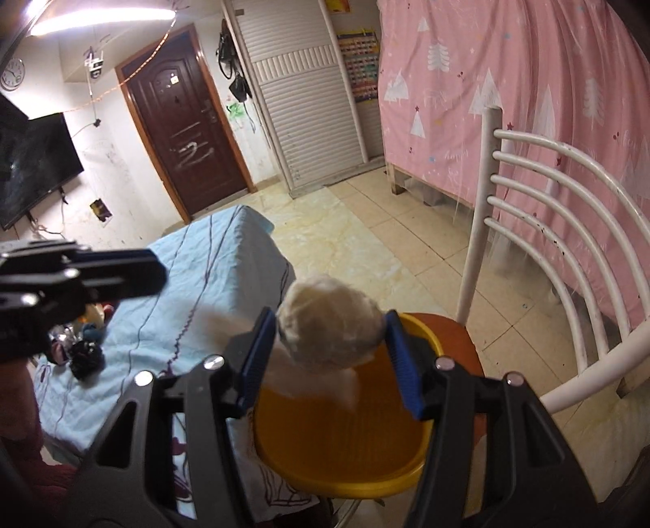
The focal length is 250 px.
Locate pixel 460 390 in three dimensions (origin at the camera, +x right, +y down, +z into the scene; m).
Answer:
(0.040, 0.041, 0.061)

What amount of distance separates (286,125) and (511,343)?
6.564 feet

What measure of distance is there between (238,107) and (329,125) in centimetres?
97.4

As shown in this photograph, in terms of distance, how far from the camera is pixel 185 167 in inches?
85.93

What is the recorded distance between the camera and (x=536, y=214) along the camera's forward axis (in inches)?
27.76

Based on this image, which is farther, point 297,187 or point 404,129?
point 297,187

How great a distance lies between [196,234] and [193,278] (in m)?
0.12

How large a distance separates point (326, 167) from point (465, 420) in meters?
2.19

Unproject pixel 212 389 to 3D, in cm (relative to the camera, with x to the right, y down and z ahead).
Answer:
(-3.6, 4.1, 6.3)

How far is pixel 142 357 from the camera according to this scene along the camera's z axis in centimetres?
18.6

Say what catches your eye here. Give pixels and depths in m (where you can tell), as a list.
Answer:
- crumpled white paper ball [329, 325]: 0.096 m
- brown chair seat [459, 337]: 0.441 m
- yellow plastic bin [345, 459]

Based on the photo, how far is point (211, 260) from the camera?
286 millimetres

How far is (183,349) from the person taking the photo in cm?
19.0

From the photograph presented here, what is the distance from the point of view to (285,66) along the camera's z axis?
1477 mm

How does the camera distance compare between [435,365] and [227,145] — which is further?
[227,145]

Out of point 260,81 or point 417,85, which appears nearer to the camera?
point 417,85

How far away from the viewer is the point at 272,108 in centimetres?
164.2

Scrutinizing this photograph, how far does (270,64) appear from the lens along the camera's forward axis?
4.692ft
